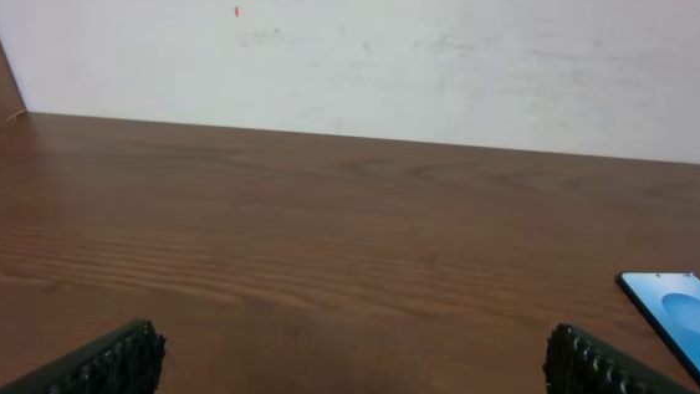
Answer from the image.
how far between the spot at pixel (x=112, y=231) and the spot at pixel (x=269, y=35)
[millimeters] 323 mm
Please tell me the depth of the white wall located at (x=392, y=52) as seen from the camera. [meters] 0.551 m
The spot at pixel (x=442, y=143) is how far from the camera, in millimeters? 610 mm
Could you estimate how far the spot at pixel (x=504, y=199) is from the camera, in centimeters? 47.8 cm
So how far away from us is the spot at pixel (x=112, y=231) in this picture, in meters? 0.386 m
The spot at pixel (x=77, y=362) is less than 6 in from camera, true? Yep
